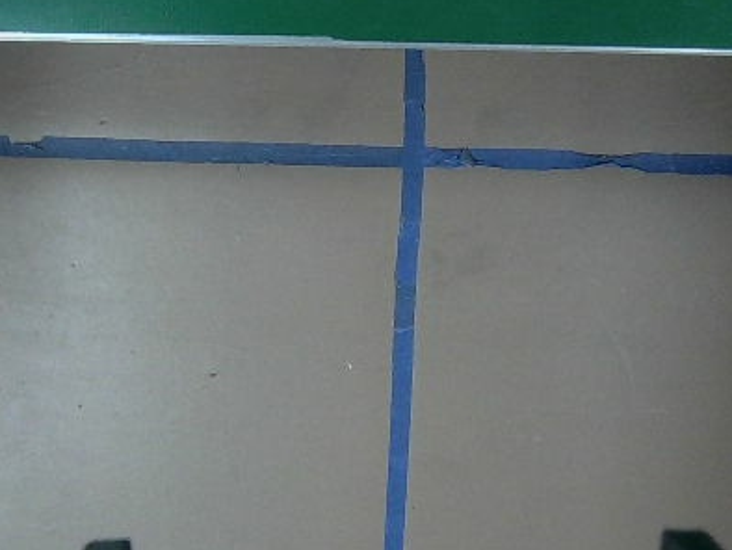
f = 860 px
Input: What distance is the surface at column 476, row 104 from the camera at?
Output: approx. 0.408 metres
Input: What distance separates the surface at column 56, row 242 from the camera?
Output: approx. 0.408 metres
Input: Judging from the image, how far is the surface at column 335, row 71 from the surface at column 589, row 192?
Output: approx. 0.135 metres
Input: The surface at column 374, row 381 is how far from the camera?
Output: approx. 0.432 metres
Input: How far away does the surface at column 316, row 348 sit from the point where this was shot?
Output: approx. 0.427 metres
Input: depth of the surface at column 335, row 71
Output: approx. 0.400 metres
